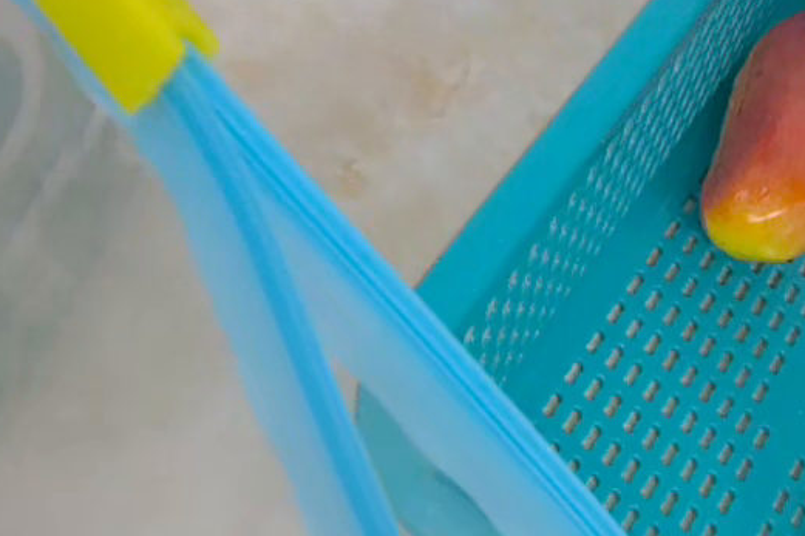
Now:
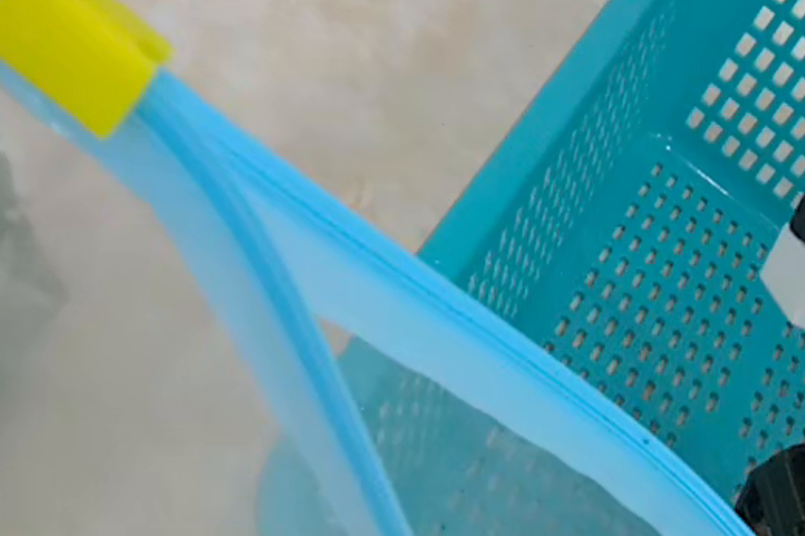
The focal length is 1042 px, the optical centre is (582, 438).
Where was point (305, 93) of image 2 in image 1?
out of view
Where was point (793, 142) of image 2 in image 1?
out of view
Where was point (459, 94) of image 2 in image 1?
out of view
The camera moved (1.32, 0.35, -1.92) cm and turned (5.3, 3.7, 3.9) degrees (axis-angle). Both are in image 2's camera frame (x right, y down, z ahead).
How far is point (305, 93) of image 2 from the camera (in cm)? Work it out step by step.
Same point in image 1: out of view, so can't triangulate
Depth ~ 43.7 cm
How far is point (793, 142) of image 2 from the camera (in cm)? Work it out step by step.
Same point in image 1: out of view, so can't triangulate
Depth ~ 48.3 cm
